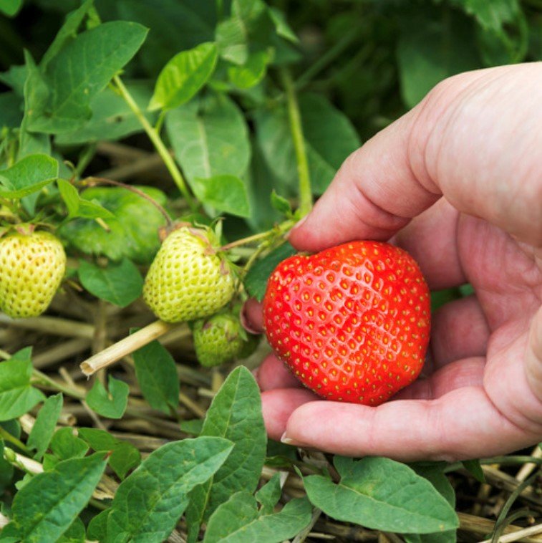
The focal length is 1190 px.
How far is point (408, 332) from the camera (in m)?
0.316
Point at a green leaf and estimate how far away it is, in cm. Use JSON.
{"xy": [381, 496], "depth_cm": 28.6}
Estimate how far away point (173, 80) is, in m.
0.360
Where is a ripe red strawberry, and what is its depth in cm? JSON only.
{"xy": [349, 320], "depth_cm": 31.1}
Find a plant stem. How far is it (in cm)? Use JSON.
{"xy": [298, 145], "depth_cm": 39.6}
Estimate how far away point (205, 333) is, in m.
0.335
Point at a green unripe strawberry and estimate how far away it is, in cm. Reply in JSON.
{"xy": [187, 277], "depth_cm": 31.9}
